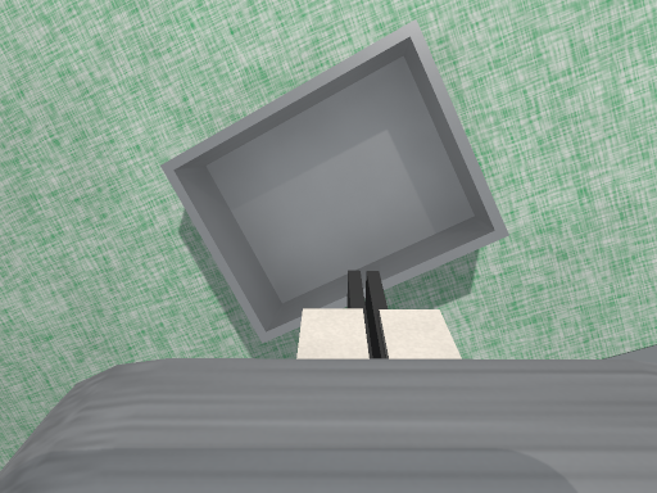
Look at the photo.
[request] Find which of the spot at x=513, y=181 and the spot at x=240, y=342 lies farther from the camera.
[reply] My answer is the spot at x=240, y=342.
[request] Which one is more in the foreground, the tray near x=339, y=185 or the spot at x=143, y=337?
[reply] The tray near x=339, y=185 is nearer.
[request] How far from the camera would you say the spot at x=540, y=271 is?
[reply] Approximately 26.5 cm.
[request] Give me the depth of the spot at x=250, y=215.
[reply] I'd estimate 27.3 cm.
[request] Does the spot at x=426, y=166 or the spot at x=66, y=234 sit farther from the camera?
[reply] That's the spot at x=66, y=234.
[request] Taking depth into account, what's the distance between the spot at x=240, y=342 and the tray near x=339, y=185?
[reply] That's roughly 13.5 cm.
